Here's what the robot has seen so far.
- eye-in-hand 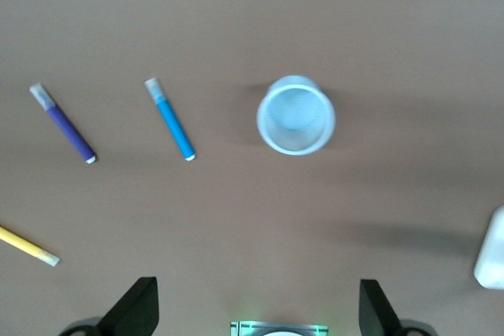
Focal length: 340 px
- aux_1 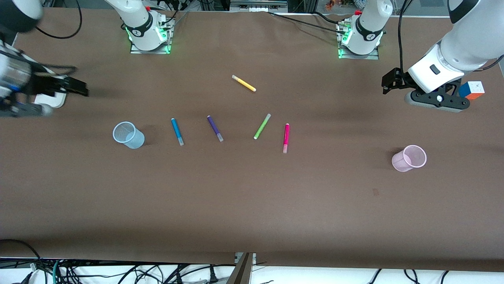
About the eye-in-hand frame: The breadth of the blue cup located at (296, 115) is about 9.5 cm.
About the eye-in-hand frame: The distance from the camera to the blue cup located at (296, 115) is 50.7 cm.
